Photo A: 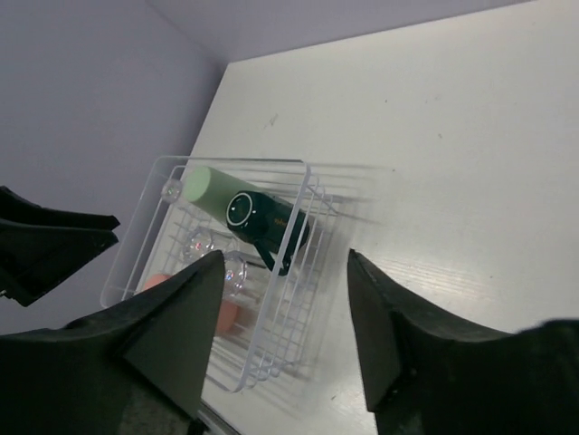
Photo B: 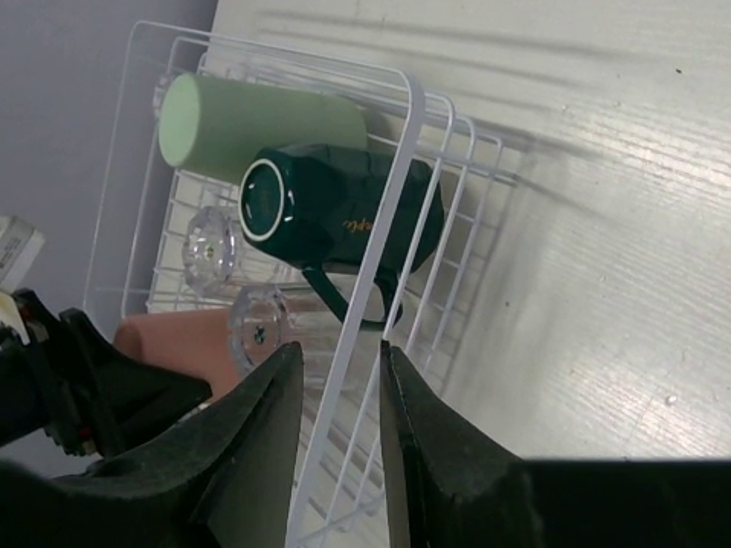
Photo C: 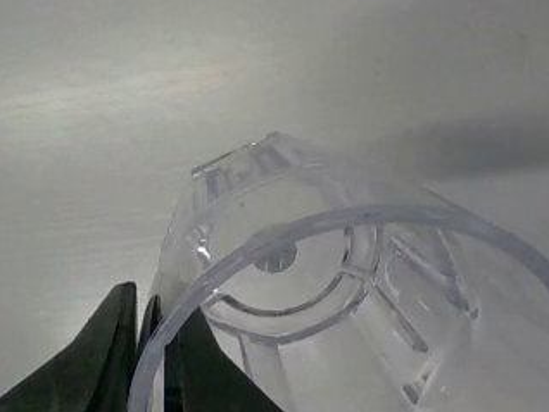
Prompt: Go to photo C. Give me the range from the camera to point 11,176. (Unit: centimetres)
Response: 32

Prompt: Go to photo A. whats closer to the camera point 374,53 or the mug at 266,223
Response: mug at 266,223

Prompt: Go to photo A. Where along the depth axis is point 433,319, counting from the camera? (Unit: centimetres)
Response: 8

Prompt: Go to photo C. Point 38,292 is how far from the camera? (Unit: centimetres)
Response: 33

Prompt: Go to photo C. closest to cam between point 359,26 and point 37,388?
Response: point 37,388

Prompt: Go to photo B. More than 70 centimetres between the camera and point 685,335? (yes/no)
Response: No.

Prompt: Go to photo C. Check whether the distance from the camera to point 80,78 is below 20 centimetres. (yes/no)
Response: No.

